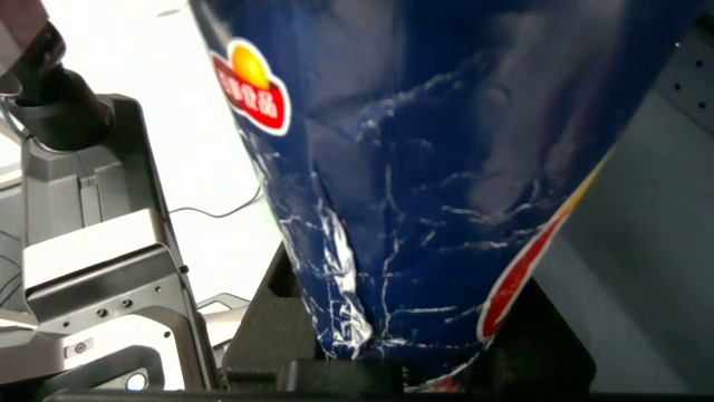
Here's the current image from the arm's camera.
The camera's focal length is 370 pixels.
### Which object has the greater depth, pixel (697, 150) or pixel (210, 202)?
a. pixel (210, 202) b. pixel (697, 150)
a

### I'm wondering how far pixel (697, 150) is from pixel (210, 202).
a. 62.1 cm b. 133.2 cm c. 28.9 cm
b

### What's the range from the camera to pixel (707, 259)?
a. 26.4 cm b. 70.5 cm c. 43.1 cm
a

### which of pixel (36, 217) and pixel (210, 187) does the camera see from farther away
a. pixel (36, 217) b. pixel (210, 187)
b

